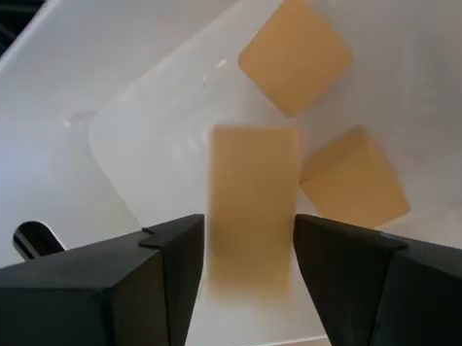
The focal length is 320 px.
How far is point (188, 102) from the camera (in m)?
0.159
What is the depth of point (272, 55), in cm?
11.8
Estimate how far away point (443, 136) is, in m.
0.129
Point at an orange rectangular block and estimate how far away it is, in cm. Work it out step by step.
Pixel: (295, 58)
Edge pixels: (264, 25), (326, 89)
Size in the image = √((326 - 264)² + (89 - 25)²) = 89 px
Real size ≈ 3.3 cm
Distance = focal length · real size / size in the image = 320 · 3.3 / 89 = 11.9 cm
